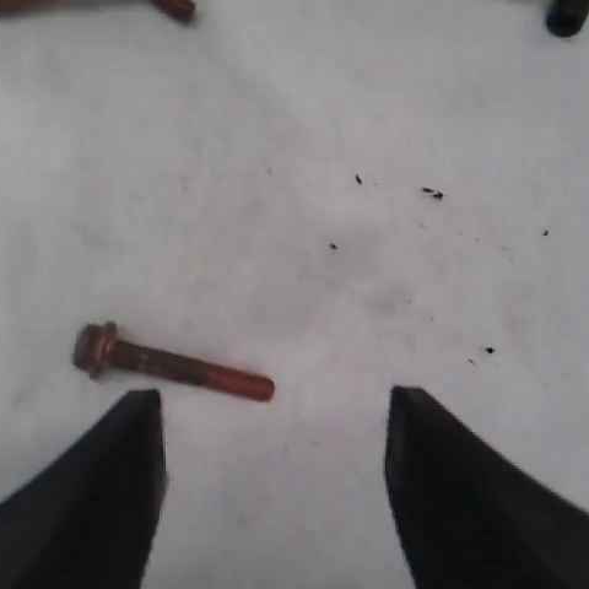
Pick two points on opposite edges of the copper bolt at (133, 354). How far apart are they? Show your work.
Real span ≈ 6.3 cm
Opposite edges: (75, 346), (240, 369)
Span in the image = √((240 − 75)² + (369 − 346)²) = 167 px
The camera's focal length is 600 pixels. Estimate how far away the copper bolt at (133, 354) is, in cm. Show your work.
Distance = focal length × real span / span in the image = 600 × 6.3 / 167 = 22.6 cm
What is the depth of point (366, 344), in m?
0.262
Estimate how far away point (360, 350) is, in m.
0.260
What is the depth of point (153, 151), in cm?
23.6
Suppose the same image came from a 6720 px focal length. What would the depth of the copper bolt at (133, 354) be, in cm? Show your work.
Distance = focal length × real span / span in the image = 6720 × 6.3 / 167 = 253.5 cm
